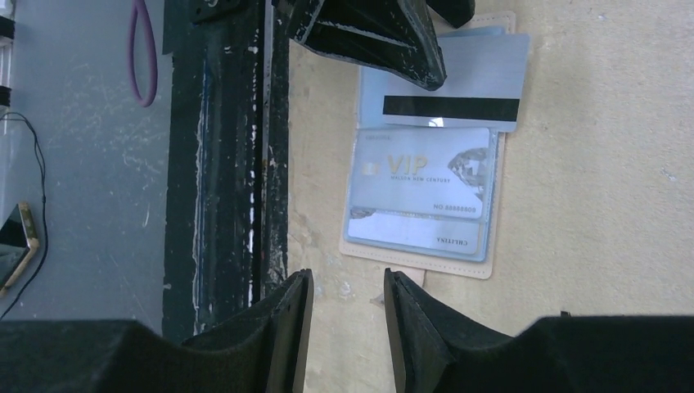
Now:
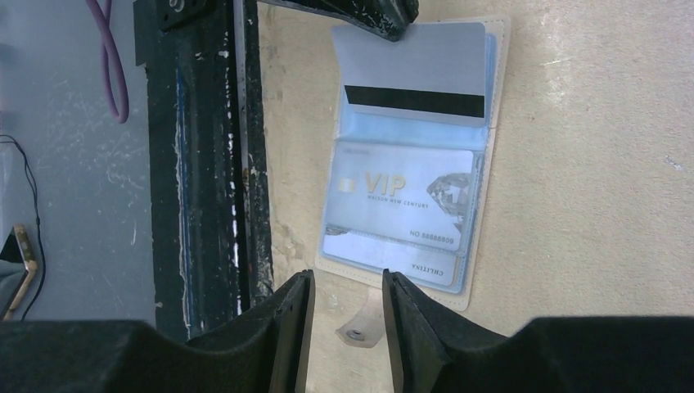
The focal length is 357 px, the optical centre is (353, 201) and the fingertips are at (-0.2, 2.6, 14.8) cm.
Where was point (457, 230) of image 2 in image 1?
[478, 199]
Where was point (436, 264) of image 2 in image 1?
[460, 234]
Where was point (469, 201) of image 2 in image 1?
[488, 172]
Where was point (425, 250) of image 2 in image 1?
[449, 222]
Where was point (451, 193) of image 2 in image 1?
[471, 167]
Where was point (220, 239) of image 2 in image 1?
[236, 225]
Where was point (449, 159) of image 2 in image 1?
[467, 136]
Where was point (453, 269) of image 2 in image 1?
[477, 237]
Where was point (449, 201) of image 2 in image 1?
[469, 173]
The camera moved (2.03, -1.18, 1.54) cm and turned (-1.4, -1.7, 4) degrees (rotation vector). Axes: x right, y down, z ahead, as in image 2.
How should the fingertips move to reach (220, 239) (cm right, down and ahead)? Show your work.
Same point in image 1: (236, 225)
Lens distortion: small
Corrected for the turn = (236, 225) rotated by (1.4, 1.7, -4) degrees = (249, 224)
Parallax in x = 249 - 220 = 29 px
Pixels from centre = 249 - 353 = -104 px
Depth = (focal length * move right - pixels from centre * move ahead) / parallax = (357 * 2.03 - (-104) * 1.54) / 29 = (724.71 - (-160.16)) / 29 = 884.87 / 29 = 30.5 cm
Right of the camera = (x - centre x) * depth / focal length = (220 - 353) * 30.5 / 357 = -11.4 cm
Down from the camera = (y - centre y) * depth / focal length = (239 - 201) * 30.5 / 357 = 3.2 cm
Offset = (right, down, depth) - fingertips = (-11.4, 3.2, 30.5) - (-0.2, 2.6, 14.8) = (-11.2, 0.6, 15.7) cm
Between the fingers? no
